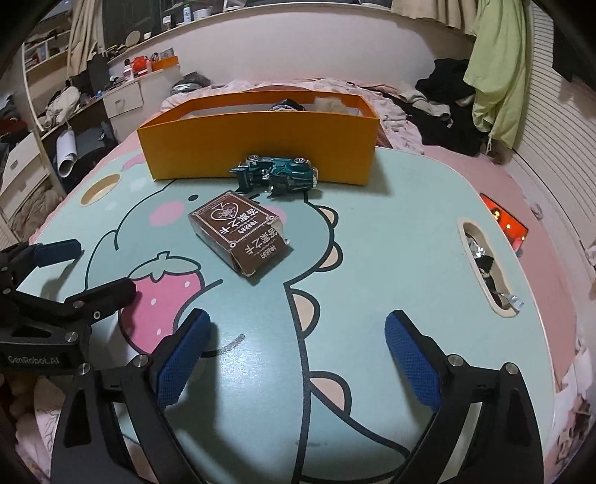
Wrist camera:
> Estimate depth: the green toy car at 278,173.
~0.171 metres
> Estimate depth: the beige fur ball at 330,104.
~0.207 metres
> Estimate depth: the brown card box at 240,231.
~0.128 metres
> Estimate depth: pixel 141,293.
~0.123 metres
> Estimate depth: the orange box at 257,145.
~0.176 metres
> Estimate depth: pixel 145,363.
~0.062 metres
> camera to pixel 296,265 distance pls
~0.142 metres
